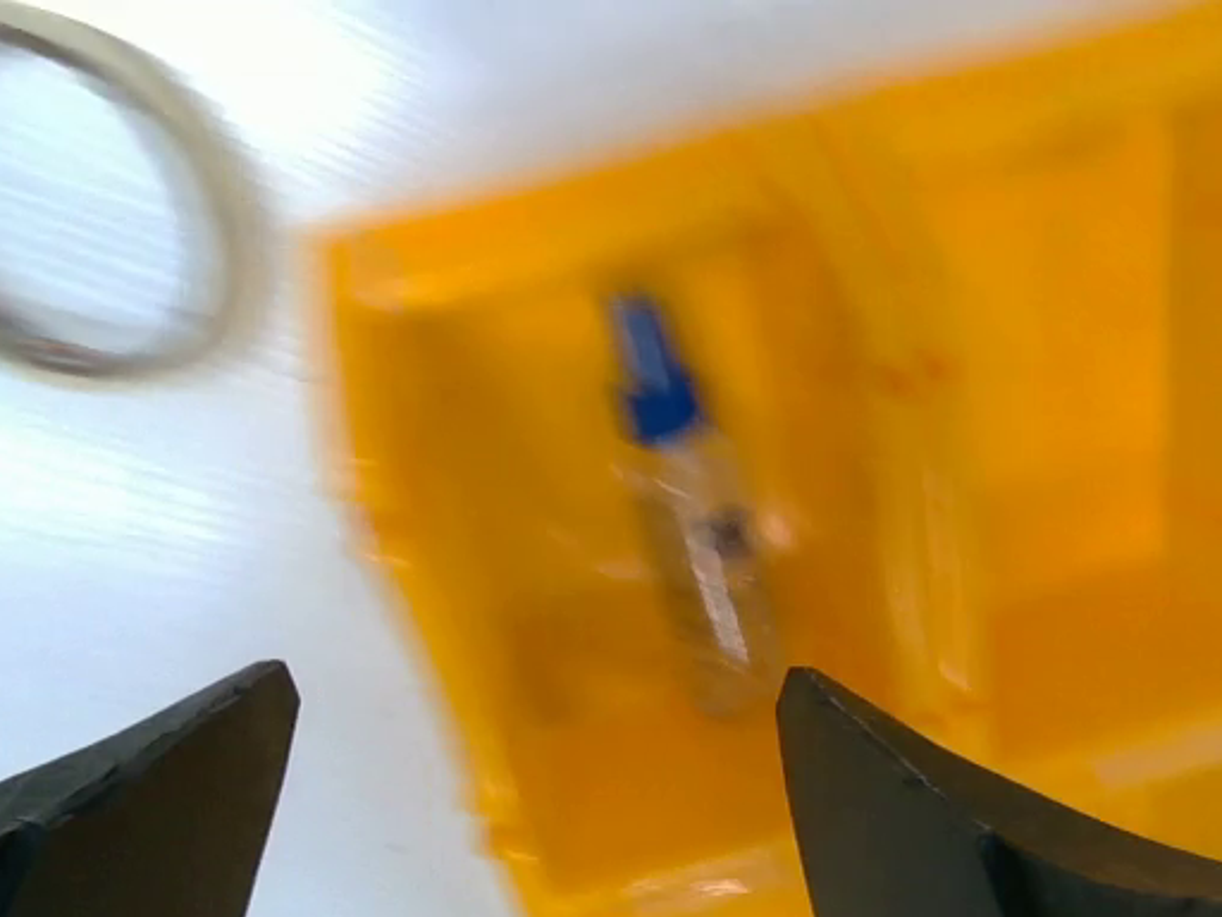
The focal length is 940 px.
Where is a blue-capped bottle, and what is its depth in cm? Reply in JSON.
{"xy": [693, 507], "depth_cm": 25.1}
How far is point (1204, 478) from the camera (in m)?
0.265
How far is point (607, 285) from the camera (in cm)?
24.6
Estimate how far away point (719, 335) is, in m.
0.250
